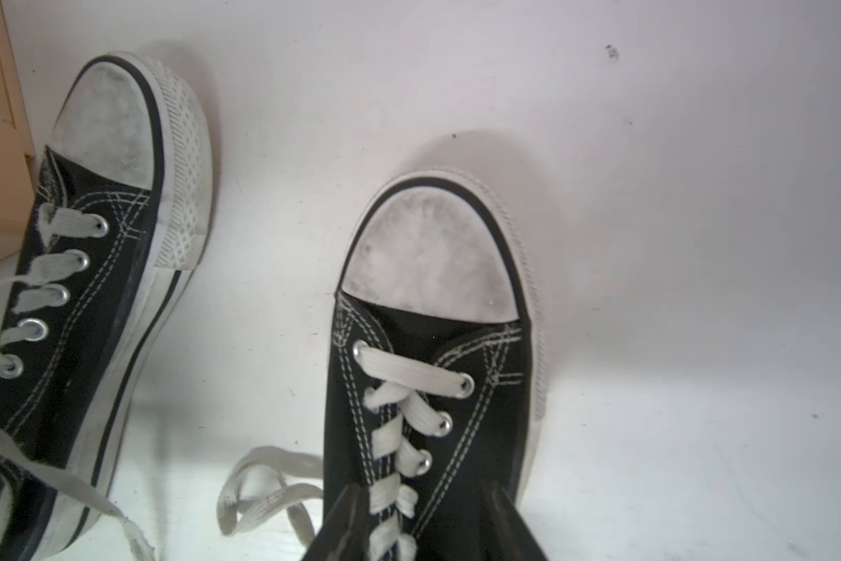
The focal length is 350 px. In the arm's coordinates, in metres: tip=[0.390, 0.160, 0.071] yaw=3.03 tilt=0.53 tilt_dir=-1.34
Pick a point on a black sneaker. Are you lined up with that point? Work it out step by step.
Black sneaker: at (436, 379)
Where the gripper would land: (431, 468)
Gap right in the picture ≈ 0.002 m
Gap up in the picture ≈ 0.028 m
Picture right, in the arm's axes = (cos(yaw), sin(yaw)) = (cos(3.03), sin(3.03)) = (-0.994, 0.111)
Picture up, in the arm's axes = (-sin(yaw), cos(yaw)) = (-0.111, -0.994)
Move = gap right · picture right + gap up · picture up = 0.002 · (-0.994, 0.111) + 0.028 · (-0.111, -0.994) = (-0.005, -0.028) m
Target = tip + move = (0.390, 0.160) + (-0.005, -0.028) = (0.385, 0.132) m
Length of the move = √((-0.005)² + (-0.028)²) = 0.028 m
Lined up (within 0.02 m)? 0.028 ≥ 0.02, so no
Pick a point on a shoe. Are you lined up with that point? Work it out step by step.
Shoe: at (115, 237)
Where the gripper would land: (431, 468)
Gap right in the picture ≈ -0.146 m
Gap up in the picture ≈ 0.080 m
Picture right, in the arm's axes = (cos(yaw), sin(yaw)) = (cos(3.03), sin(3.03)) = (-0.994, 0.111)
Picture up, in the arm's axes = (-sin(yaw), cos(yaw)) = (-0.111, -0.994)
Move = gap right · picture right + gap up · picture up = -0.146 · (-0.994, 0.111) + 0.080 · (-0.111, -0.994) = (0.136, -0.096) m
Target = tip + move = (0.390, 0.160) + (0.136, -0.096) = (0.526, 0.064) m
Length of the move = √(0.136² + (-0.096)²) = 0.166 m
Lined up (within 0.02 m)? 0.166 ≥ 0.02, so no
